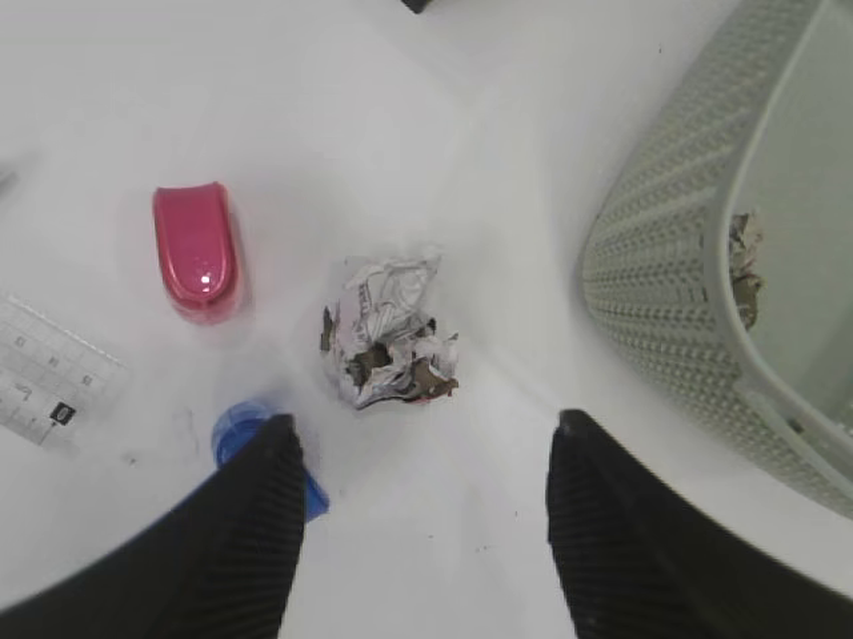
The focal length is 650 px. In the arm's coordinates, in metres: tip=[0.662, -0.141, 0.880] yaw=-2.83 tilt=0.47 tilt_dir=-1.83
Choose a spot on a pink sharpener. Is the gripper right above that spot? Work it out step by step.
Pink sharpener: pixel (197, 249)
Spot straight below the gripper: (352, 373)
Gap right in the image ≈ -0.041 m
Gap up in the image ≈ 0.035 m
Image right, in the arm's axes = (cos(yaw), sin(yaw)) = (cos(-2.83), sin(-2.83)) = (-0.952, -0.307)
Image up, in the arm's axes = (-sin(yaw), cos(yaw)) = (0.307, -0.952)
Move = gap right × image right + gap up × image up = -0.041 × (-0.952, -0.307) + 0.035 × (0.307, -0.952) = (0.050, -0.021) m
Target = tip + move = (0.662, -0.141) + (0.050, -0.021) = (0.712, -0.162) m
Distance to move = √(0.050² + (-0.021)²) = 0.054 m
Lined up (within 0.02 m)? 0.054 ≥ 0.02, so no
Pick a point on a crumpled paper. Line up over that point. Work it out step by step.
Crumpled paper: pixel (389, 332)
Spot straight below the gripper: (352, 373)
Gap right in the image ≈ 0.010 m
Gap up in the image ≈ 0.011 m
Image right, in the arm's axes = (cos(yaw), sin(yaw)) = (cos(-2.83), sin(-2.83)) = (-0.952, -0.307)
Image up, in the arm's axes = (-sin(yaw), cos(yaw)) = (0.307, -0.952)
Move = gap right × image right + gap up × image up = 0.010 × (-0.952, -0.307) + 0.011 × (0.307, -0.952) = (-0.006, -0.014) m
Target = tip + move = (0.662, -0.141) + (-0.006, -0.014) = (0.656, -0.155) m
Distance to move = √((-0.006)² + (-0.014)²) = 0.015 m
Lined up before moving (within 0.02 m)? 0.015 < 0.02, so yes
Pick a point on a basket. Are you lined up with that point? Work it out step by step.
Basket: pixel (665, 241)
Spot straight below the gripper: (352, 373)
Gap right in the image ≈ 0.070 m
Gap up in the image ≈ 0.036 m
Image right, in the arm's axes = (cos(yaw), sin(yaw)) = (cos(-2.83), sin(-2.83)) = (-0.952, -0.307)
Image up, in the arm's axes = (-sin(yaw), cos(yaw)) = (0.307, -0.952)
Move = gap right × image right + gap up × image up = 0.070 × (-0.952, -0.307) + 0.036 × (0.307, -0.952) = (-0.056, -0.056) m
Target = tip + move = (0.662, -0.141) + (-0.056, -0.056) = (0.606, -0.197) m
Distance to move = √((-0.056)² + (-0.056)²) = 0.079 m
Lined up (within 0.02 m)? 0.079 ≥ 0.02, so no
